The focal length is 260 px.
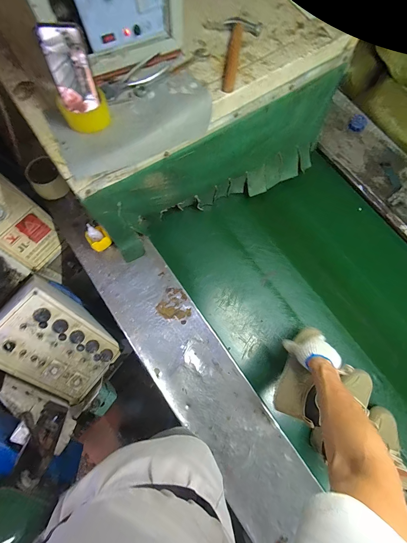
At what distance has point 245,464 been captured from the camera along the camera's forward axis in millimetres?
700

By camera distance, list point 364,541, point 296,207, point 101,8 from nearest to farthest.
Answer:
1. point 364,541
2. point 101,8
3. point 296,207

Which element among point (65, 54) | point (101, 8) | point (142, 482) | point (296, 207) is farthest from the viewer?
point (296, 207)

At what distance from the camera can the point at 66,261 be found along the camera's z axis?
3.187 ft

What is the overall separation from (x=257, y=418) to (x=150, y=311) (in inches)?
17.38

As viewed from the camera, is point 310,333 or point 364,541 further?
point 310,333

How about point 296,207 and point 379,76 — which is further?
point 379,76

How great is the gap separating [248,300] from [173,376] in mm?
345

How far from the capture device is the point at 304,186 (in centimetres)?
99.1

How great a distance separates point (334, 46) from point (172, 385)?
3.414 ft

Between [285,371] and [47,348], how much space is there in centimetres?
67.6

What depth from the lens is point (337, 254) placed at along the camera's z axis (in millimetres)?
938

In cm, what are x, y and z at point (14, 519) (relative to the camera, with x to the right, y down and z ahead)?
(-32.0, 42.0, 43.4)

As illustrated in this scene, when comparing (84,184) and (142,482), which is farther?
(84,184)

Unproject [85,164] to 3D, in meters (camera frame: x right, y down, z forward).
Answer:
(-0.246, -0.223, 0.534)

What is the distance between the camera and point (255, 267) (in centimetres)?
90.0

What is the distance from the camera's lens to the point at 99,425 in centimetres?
130.0

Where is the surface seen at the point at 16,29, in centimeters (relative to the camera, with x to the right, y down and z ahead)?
(-44.6, -57.6, 61.0)

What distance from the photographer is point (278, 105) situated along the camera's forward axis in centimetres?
73.8

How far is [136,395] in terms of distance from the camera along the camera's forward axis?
1.370 m

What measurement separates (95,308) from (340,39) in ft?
4.379

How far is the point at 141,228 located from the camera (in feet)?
2.893

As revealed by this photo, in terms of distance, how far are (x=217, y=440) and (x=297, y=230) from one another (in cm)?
75.3
